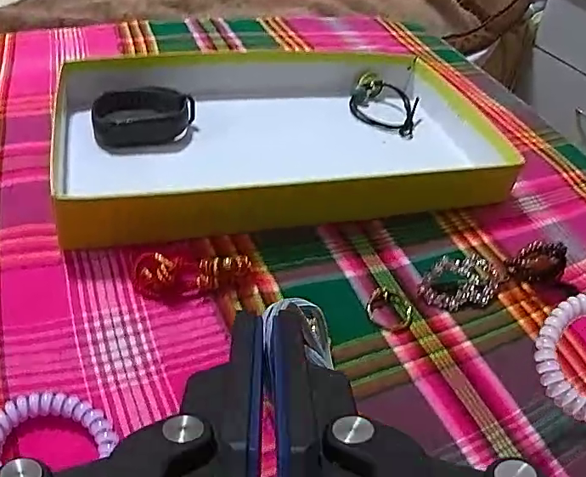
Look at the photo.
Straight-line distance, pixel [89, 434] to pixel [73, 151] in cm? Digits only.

18.4

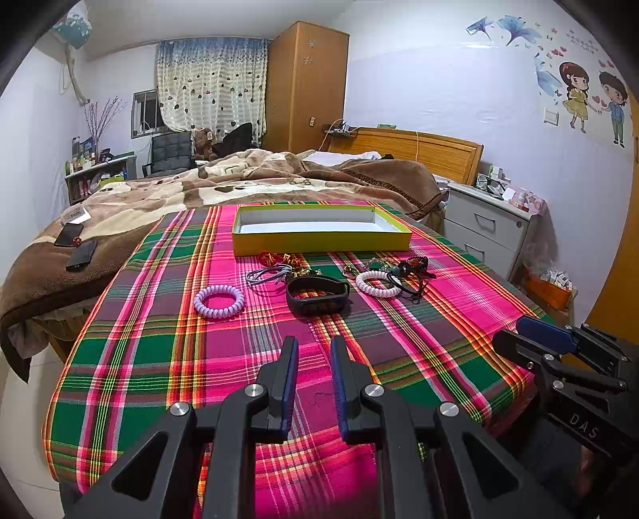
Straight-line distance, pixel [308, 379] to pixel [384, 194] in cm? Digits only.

96.6

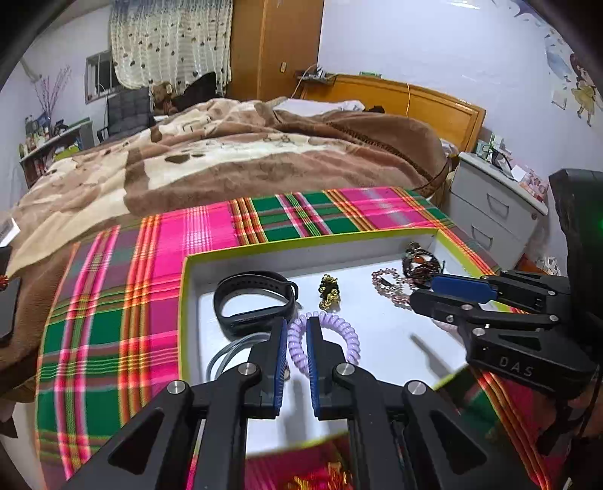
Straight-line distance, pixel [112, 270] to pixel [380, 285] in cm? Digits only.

28.3

